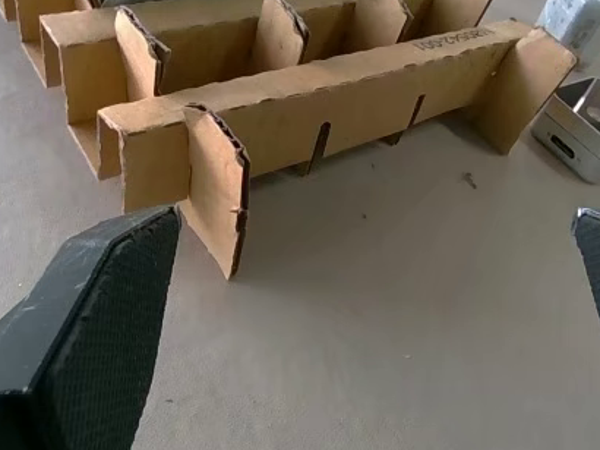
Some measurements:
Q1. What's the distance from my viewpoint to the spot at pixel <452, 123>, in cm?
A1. ~24 centimeters

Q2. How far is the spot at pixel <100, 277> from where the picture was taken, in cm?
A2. ~7 centimeters

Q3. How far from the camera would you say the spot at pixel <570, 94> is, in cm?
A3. ~25 centimeters

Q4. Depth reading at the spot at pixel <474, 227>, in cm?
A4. ~20 centimeters

